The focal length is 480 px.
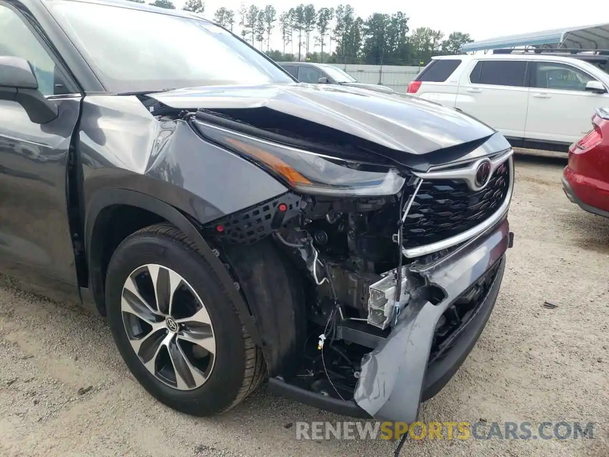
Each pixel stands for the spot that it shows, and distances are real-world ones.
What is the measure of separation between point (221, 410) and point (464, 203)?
4.42 ft

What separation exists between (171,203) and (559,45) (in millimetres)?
21166

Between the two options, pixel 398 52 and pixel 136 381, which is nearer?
pixel 136 381

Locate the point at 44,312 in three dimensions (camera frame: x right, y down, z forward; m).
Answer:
(-1.68, 0.54, 3.07)

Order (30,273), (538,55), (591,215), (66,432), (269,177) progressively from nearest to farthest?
(269,177)
(66,432)
(30,273)
(591,215)
(538,55)

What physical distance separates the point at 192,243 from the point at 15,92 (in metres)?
1.06

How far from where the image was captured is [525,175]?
25.3 feet

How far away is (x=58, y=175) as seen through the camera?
2.16m

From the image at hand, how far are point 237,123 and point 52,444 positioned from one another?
61.2 inches

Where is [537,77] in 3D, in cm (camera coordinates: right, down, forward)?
(410, -264, 835)

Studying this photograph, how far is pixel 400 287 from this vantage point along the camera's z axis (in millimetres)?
1715

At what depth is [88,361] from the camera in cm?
257

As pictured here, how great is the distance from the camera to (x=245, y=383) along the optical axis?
75.0 inches

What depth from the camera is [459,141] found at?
6.61 ft

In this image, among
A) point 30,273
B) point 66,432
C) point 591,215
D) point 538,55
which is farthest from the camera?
point 538,55

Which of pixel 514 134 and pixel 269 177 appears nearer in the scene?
pixel 269 177

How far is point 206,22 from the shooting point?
3.48 metres

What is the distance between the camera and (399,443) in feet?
6.41

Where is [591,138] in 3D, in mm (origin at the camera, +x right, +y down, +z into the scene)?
(2645, -827, 4391)

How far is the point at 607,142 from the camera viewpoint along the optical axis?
417 centimetres

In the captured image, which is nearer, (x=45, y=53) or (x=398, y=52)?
(x=45, y=53)

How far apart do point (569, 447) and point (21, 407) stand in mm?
2471

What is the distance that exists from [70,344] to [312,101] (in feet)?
6.42
